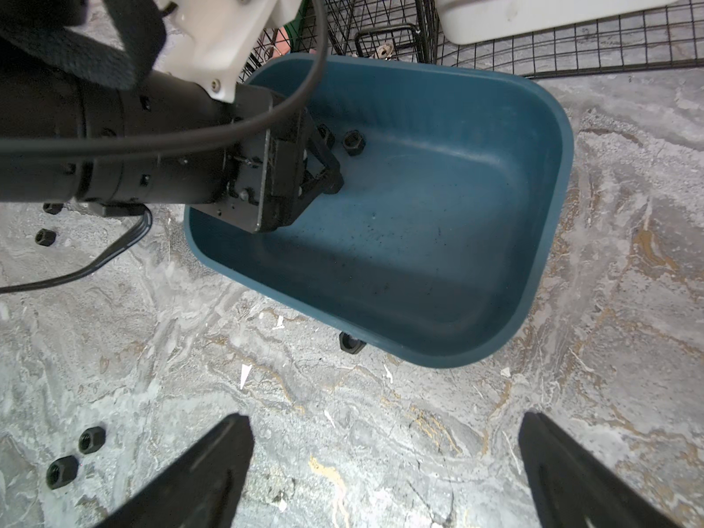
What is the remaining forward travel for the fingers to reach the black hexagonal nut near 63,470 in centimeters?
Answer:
9.4 cm.
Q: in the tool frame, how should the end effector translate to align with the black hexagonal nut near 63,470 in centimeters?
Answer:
Left 29.5 cm, down 18.9 cm.
